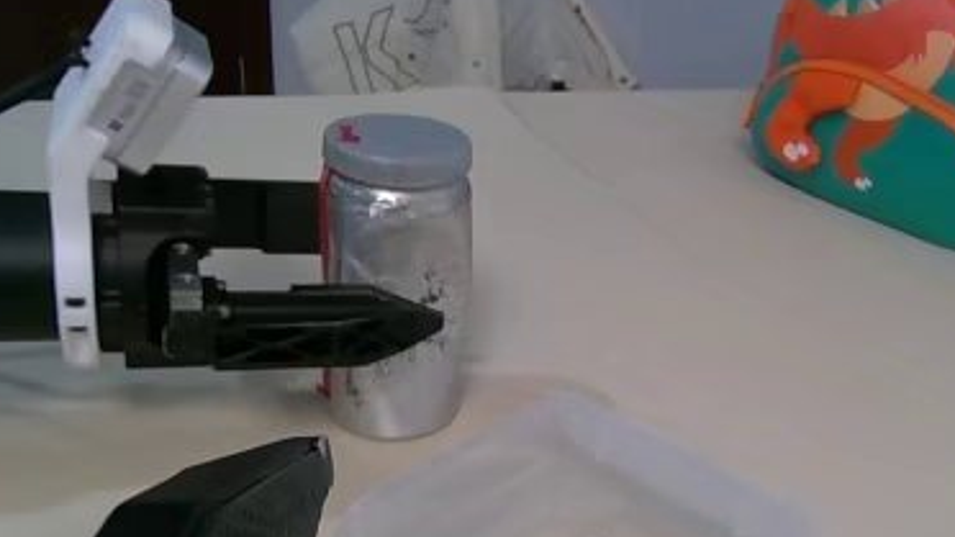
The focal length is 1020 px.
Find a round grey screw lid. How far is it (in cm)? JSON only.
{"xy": [378, 150], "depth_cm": 32.8}
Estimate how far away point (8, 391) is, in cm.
36.6
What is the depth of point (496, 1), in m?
1.38
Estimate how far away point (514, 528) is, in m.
0.34
